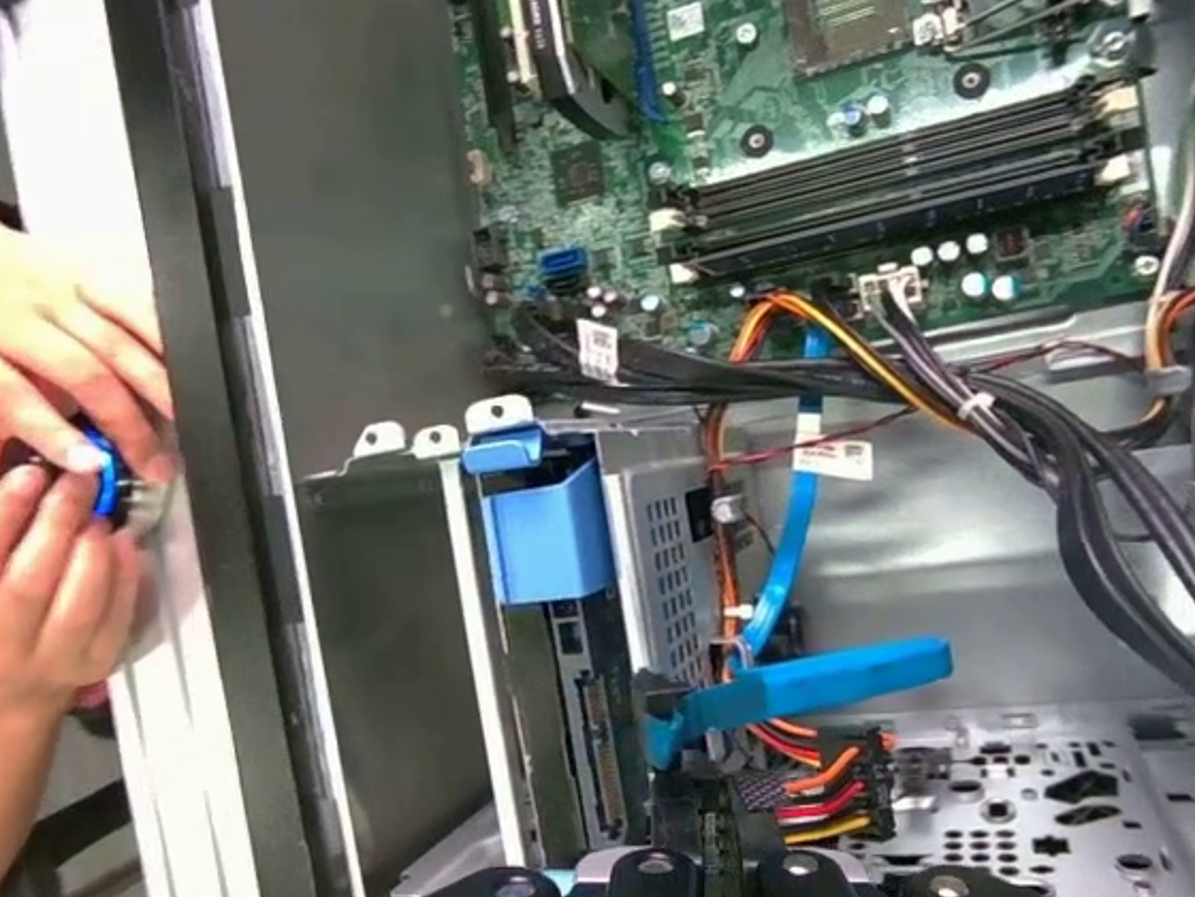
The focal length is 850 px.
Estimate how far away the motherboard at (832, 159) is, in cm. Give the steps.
Physical span ≈ 24.8 cm
Opposite edges: (468, 159), (1146, 159)
Span in the image = 1146 − 468 = 678 px
Depth = focal length × physical span ÷ span in the image = 850 × 24.8 ÷ 678 = 31.1 cm
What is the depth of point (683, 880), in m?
0.108
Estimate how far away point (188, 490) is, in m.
0.208
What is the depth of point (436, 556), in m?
0.294
